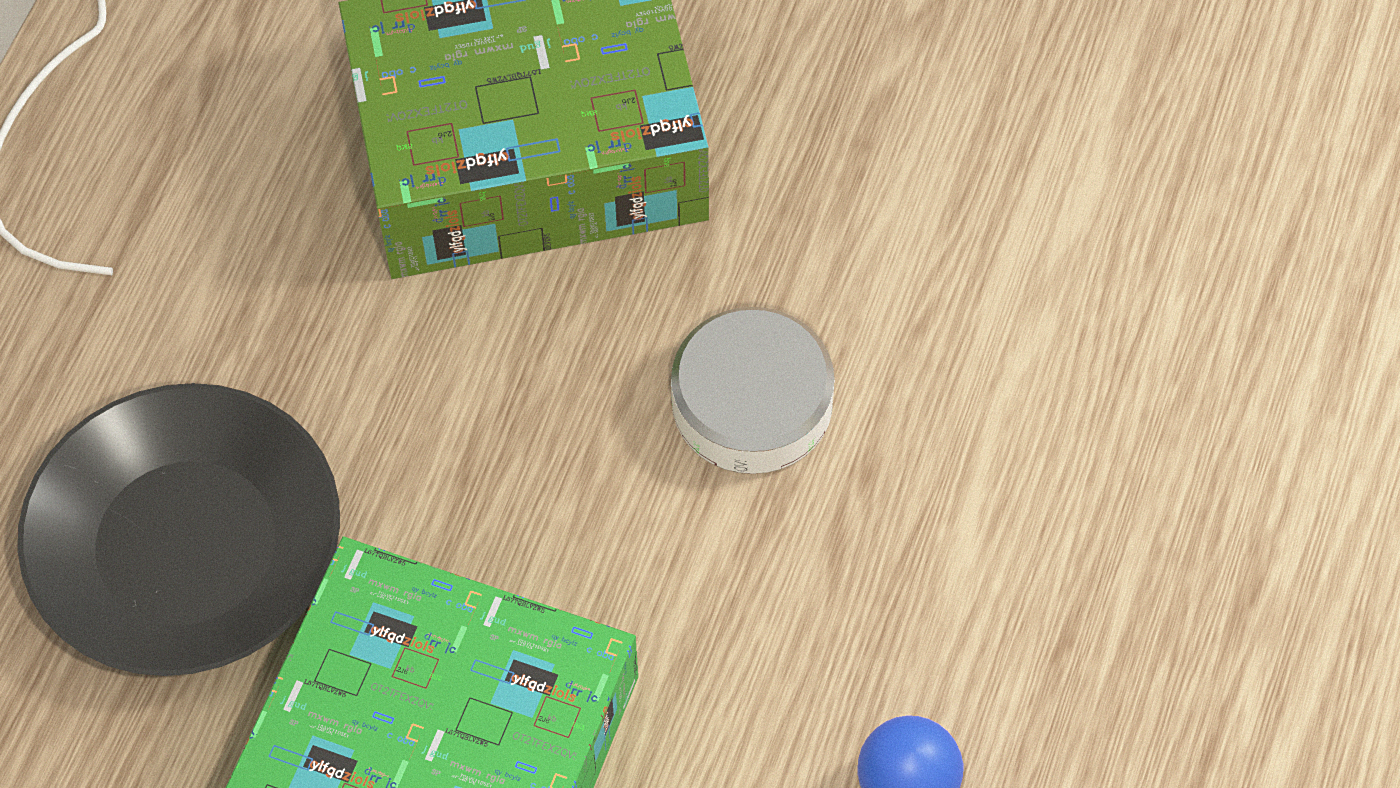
> Could you work out the distance between the can at pixel (752, 390) and the ball at pixel (910, 756)?
[A] 0.40 m [B] 0.22 m [C] 0.71 m
B
> I want to know how far the box at pixel (523, 125) is from point (755, 536).
[A] 0.25 m [B] 0.41 m
A
> Please estimate how far point (702, 455) lies from point (362, 702).
[A] 0.15 m [B] 0.23 m
B
> How far does point (327, 291) lie from the point of view of this shot?
[A] 1.58 m [B] 2.53 m [C] 4.04 m [D] 6.46 m
A
> What distance separates point (1203, 294) from point (789, 378)?
[A] 0.24 m [B] 0.08 m [C] 0.14 m [D] 0.41 m
A
